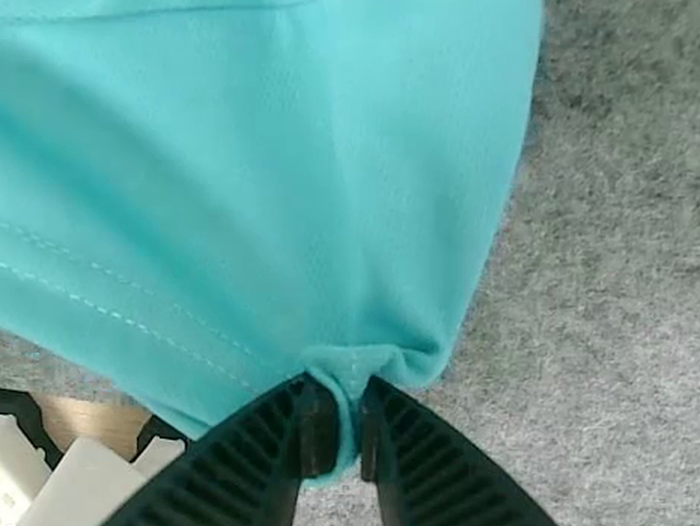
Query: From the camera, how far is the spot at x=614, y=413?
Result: About 21.0 cm.
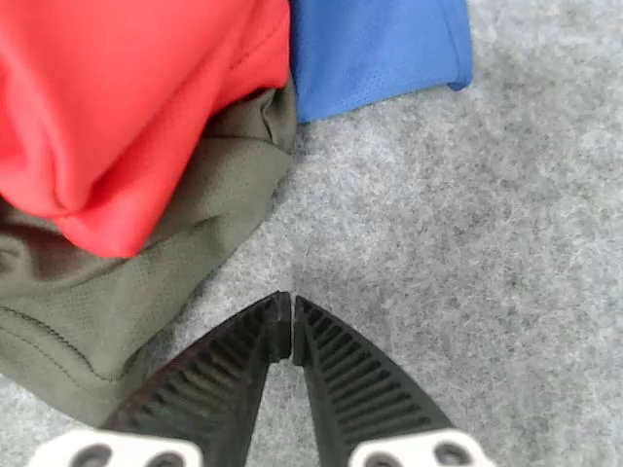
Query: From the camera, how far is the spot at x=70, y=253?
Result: About 12.5 cm.
